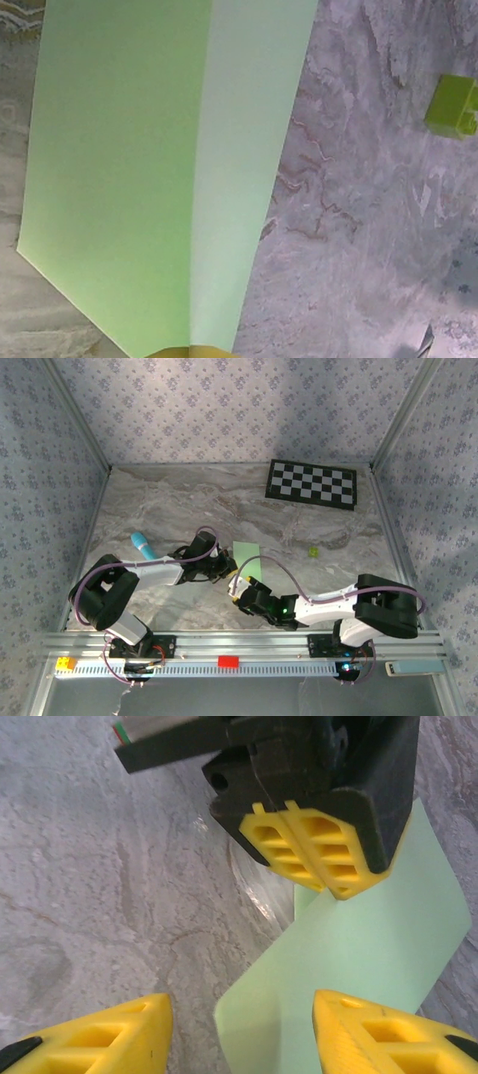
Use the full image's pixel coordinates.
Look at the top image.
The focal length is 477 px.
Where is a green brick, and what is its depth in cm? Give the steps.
Pixel: (454, 105)
Edge pixels: (446, 136), (467, 78)
Size in the image = √((467 - 446)² + (136 - 78)²) = 62 px
True size ≈ 3.7 cm
Distance from the camera = focal length × true size / size in the image = 477 × 3.7 / 62 = 28.5 cm
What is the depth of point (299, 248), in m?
0.214
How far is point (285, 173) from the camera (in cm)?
18.2
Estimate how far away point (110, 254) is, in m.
0.094
